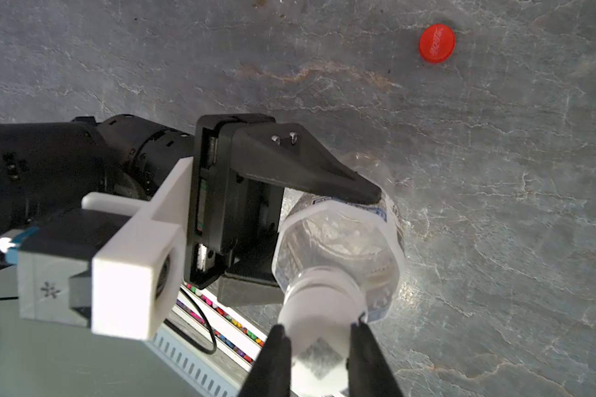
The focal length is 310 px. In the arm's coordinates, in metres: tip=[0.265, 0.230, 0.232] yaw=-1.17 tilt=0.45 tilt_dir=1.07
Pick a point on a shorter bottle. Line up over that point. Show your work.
Shorter bottle: pixel (362, 254)
Spot straight below the gripper: (318, 345)
Error right in the picture ≈ 0.005 m
Error up in the picture ≈ 0.008 m
Picture right, in the arm's axes = (cos(yaw), sin(yaw)) = (cos(-1.17), sin(-1.17)) = (0.390, -0.921)
Picture up, in the arm's axes = (-sin(yaw), cos(yaw)) = (0.921, 0.390)
Move = error right × picture right + error up × picture up = 0.005 × (0.390, -0.921) + 0.008 × (0.921, 0.390) = (0.009, -0.001) m
Goal = tip + move = (0.265, 0.230) + (0.009, -0.001) = (0.274, 0.229) m
Length of the move = √(0.009² + (-0.001)²) = 0.009 m
Lined up before the move (within 0.02 m)? 0.009 < 0.02, so yes
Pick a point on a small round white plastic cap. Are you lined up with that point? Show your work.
Small round white plastic cap: pixel (324, 303)
Spot straight below the gripper: (318, 345)
Error right in the picture ≈ 0.000 m
Error up in the picture ≈ 0.008 m
Picture right, in the arm's axes = (cos(yaw), sin(yaw)) = (cos(-1.17), sin(-1.17)) = (0.390, -0.921)
Picture up, in the arm's axes = (-sin(yaw), cos(yaw)) = (0.921, 0.390)
Move = error right × picture right + error up × picture up = 0.000 × (0.390, -0.921) + 0.008 × (0.921, 0.390) = (0.007, 0.003) m
Goal = tip + move = (0.265, 0.230) + (0.007, 0.003) = (0.272, 0.233) m
Length of the move = √(0.007² + 0.003²) = 0.008 m
Lined up (within 0.02 m)? 0.008 < 0.02, so yes
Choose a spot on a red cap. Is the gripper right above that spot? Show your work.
Red cap: pixel (439, 40)
Spot straight below the gripper: (318, 345)
Error right in the picture ≈ 0.043 m
Error up in the picture ≈ 0.130 m
Picture right, in the arm's axes = (cos(yaw), sin(yaw)) = (cos(-1.17), sin(-1.17)) = (0.390, -0.921)
Picture up, in the arm's axes = (-sin(yaw), cos(yaw)) = (0.921, 0.390)
Move = error right × picture right + error up × picture up = 0.043 × (0.390, -0.921) + 0.130 × (0.921, 0.390) = (0.137, 0.011) m
Goal = tip + move = (0.265, 0.230) + (0.137, 0.011) = (0.402, 0.241) m
Length of the move = √(0.137² + 0.011²) = 0.137 m
Lined up (within 0.02 m)? 0.137 ≥ 0.02, so no
